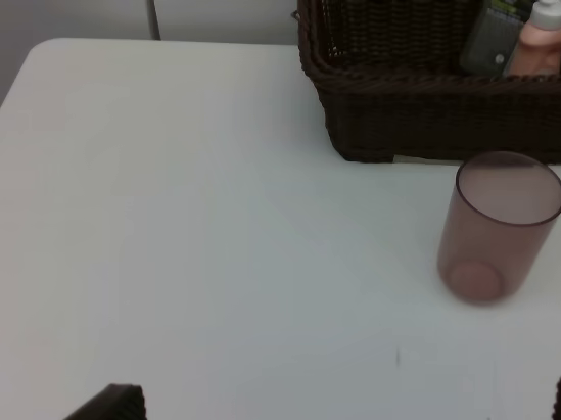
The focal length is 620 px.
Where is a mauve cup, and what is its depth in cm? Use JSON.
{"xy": [507, 203], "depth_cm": 42.4}
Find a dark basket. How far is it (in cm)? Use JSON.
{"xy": [380, 58], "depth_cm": 63.4}
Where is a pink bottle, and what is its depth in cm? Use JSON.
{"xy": [546, 36], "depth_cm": 49.2}
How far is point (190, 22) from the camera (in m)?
0.668
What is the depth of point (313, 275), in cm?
45.7
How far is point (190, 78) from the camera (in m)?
0.605
